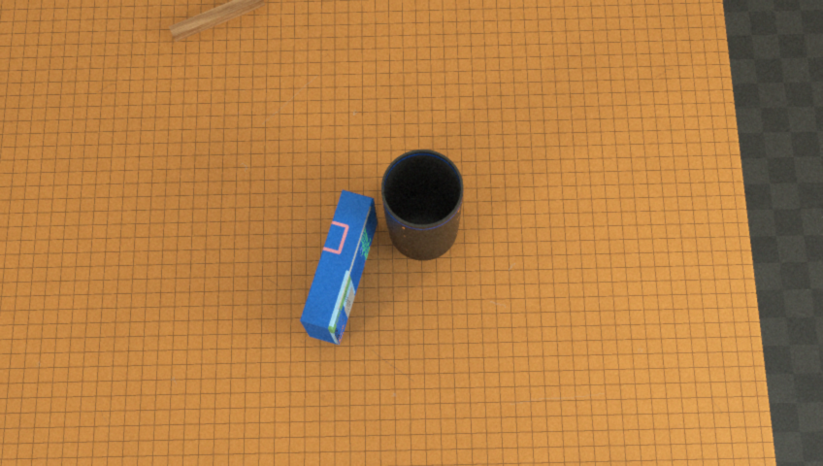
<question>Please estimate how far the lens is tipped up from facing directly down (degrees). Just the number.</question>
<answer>16</answer>
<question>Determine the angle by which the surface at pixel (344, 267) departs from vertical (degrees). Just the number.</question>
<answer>89</answer>
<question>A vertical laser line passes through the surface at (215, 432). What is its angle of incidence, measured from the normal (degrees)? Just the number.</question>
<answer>0</answer>
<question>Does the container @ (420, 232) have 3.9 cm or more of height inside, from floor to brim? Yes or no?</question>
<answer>yes</answer>
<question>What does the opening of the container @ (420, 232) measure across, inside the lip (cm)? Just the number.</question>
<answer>4.4</answer>
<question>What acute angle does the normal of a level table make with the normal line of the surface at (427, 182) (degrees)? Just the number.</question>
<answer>89</answer>
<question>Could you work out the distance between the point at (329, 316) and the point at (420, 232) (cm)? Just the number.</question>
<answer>7.1</answer>
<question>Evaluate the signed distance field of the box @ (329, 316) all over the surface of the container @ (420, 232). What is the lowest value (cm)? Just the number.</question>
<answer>0.6</answer>
